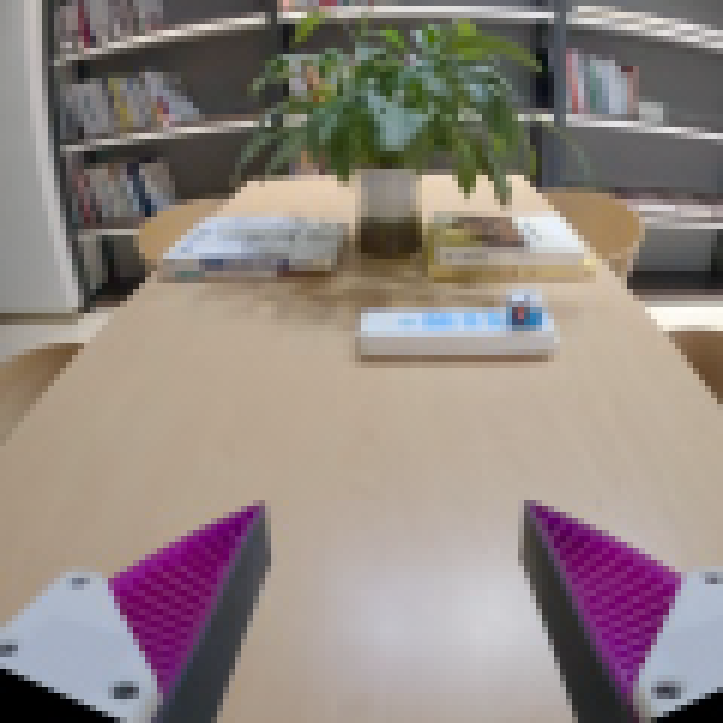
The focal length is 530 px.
<question>please estimate depth for the green potted plant at [394, 105]
(Unit: centimetres) No need to be exact. Just the number.</question>
<answer>55</answer>
<question>From where this photo was taken, how far away is point [629, 9] in centimetres? No need to be exact. Just the number.</question>
<answer>168</answer>
<question>closer one? point [623, 69] / point [340, 491]</question>
<answer>point [340, 491]</answer>
<question>Give the 3D distance separating the green potted plant at [394, 105] and the long light wooden table at [346, 478]. (Unit: centimetres) No need to be exact. Just the number.</question>
<answer>42</answer>
